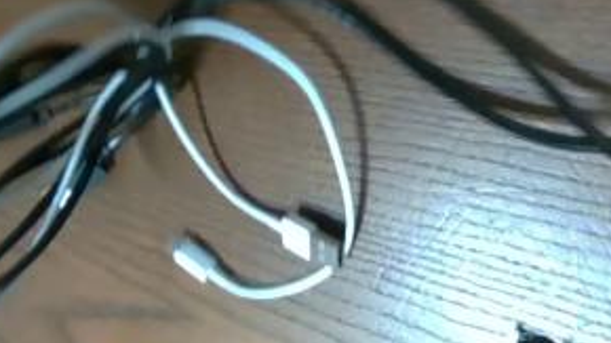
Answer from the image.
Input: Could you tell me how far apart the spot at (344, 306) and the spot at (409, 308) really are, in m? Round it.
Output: Around 0.03 m.
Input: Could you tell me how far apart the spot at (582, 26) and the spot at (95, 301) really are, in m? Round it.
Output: Around 0.27 m.
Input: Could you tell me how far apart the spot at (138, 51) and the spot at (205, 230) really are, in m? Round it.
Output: Around 0.08 m.
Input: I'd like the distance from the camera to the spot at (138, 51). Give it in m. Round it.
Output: Its depth is about 0.26 m.
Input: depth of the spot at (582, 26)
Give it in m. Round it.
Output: Depth: 0.20 m.
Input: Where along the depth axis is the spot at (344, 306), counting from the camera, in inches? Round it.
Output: 10 in.
